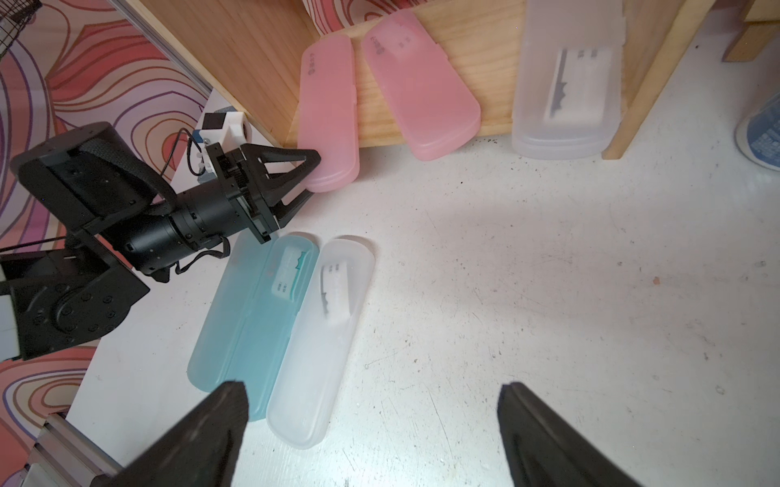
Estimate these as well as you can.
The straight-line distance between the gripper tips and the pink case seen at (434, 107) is 26.8 cm.
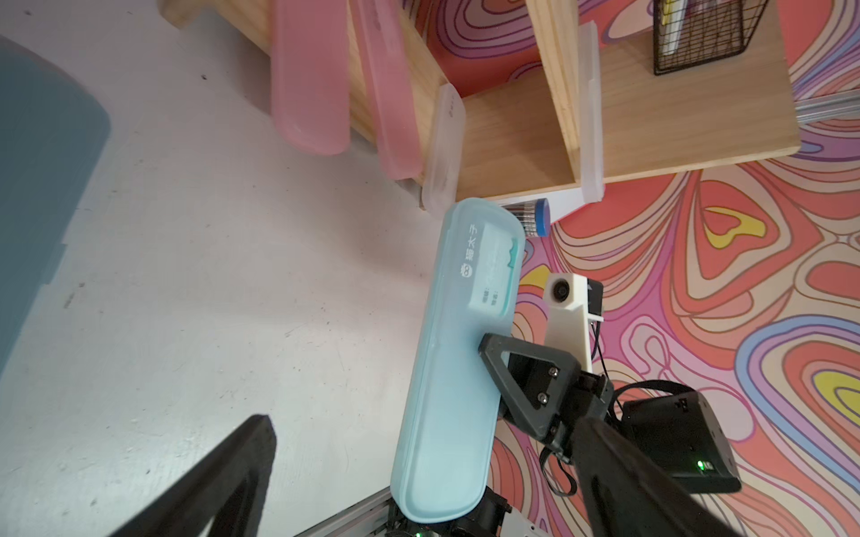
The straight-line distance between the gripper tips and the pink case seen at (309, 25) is 32.6 cm.
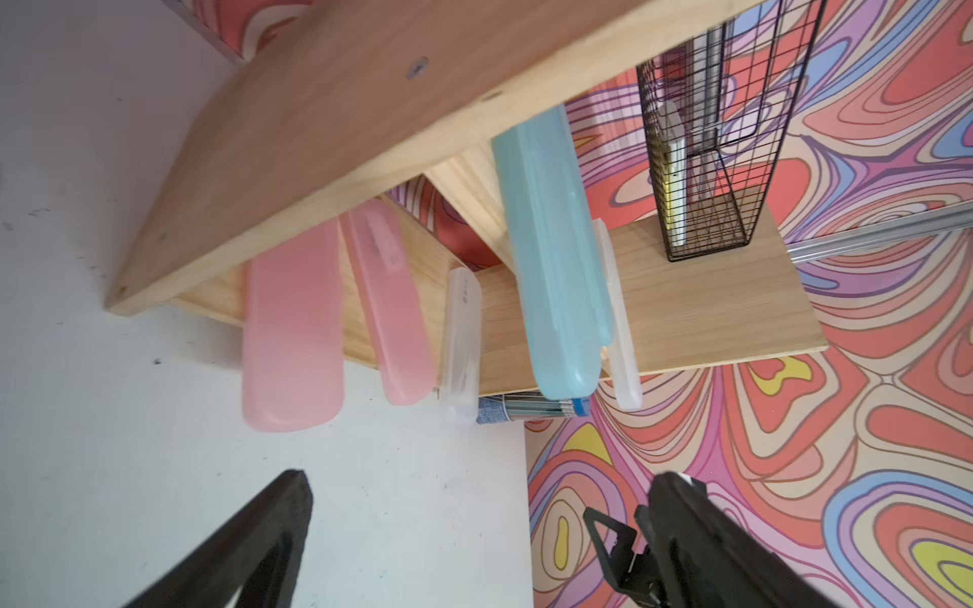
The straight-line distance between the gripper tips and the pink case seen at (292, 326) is 23.1 cm.
